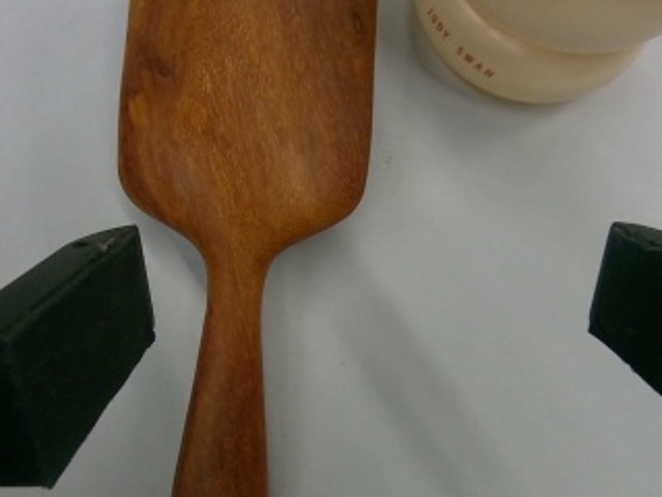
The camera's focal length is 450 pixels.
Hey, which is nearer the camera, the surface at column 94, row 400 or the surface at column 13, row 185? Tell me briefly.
The surface at column 94, row 400, I think.

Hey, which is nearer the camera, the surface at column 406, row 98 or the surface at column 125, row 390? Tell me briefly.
The surface at column 125, row 390, I think.

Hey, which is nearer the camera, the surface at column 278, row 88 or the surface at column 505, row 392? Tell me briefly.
The surface at column 278, row 88, I think.

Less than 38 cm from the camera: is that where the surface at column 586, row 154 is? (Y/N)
Y.

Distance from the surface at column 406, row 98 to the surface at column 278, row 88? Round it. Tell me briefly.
Approximately 7 cm.

